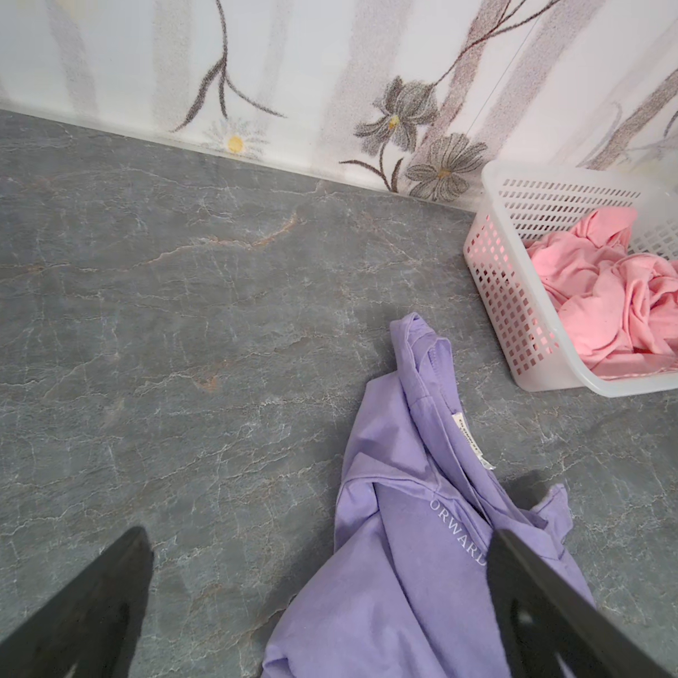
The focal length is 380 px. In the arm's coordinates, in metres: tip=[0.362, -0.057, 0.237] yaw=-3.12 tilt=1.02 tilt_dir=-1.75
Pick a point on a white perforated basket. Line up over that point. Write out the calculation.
White perforated basket: at (502, 281)
Going straight down, the gripper lands at: (222, 561)
Offset right in the picture ~ 0.274 m
Offset up in the picture ~ 0.258 m
Picture right, in the arm's axes = (cos(yaw), sin(yaw)) = (cos(-3.12), sin(-3.12)) = (-1.000, -0.022)
Picture up, in the arm's axes = (-sin(yaw), cos(yaw)) = (0.022, -1.000)
Move = offset right * picture right + offset up * picture up = 0.274 * (-1.000, -0.022) + 0.258 * (0.022, -1.000) = (-0.268, -0.264) m
Target = tip + move = (0.362, -0.057) + (-0.268, -0.264) = (0.094, -0.321) m
Length of the move = sqrt((-0.268)**2 + (-0.264)**2) = 0.376 m
Lined up before the move (within 0.02 m)? 0.376 >= 0.02, so no
